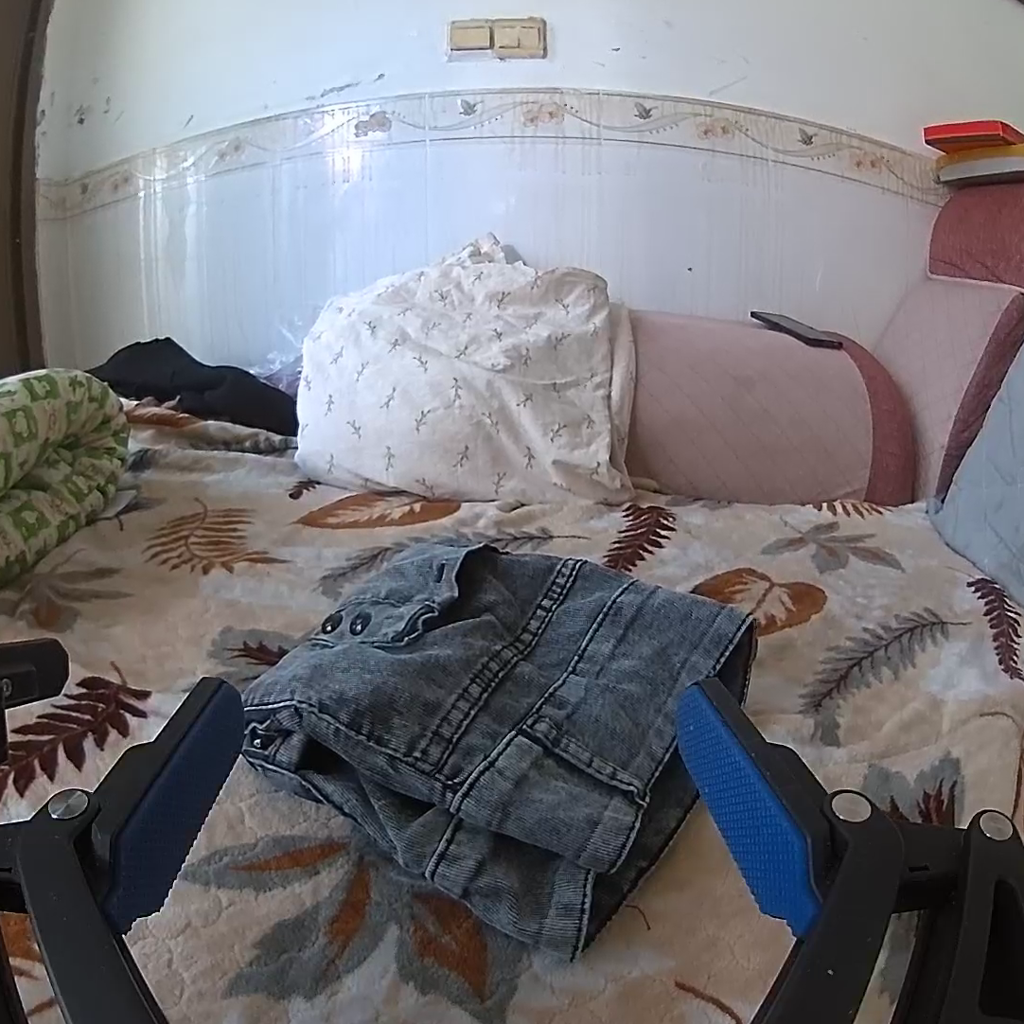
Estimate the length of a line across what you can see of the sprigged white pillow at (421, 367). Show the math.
Physical size ≈ 40.3 cm
Edges: (303, 366), (631, 371)
Size in the image = √((631 − 303)² + (371 − 366)²) = 328 px
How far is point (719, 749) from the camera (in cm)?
9.5
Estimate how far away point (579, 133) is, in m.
0.81
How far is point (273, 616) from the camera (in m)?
0.42
